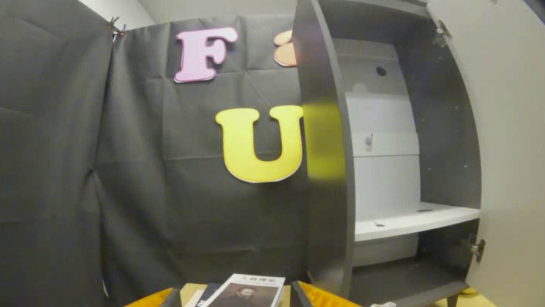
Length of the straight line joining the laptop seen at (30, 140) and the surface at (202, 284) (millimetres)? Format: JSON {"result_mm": null}
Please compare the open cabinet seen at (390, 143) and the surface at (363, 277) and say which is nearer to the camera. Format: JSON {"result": "surface at (363, 277)"}
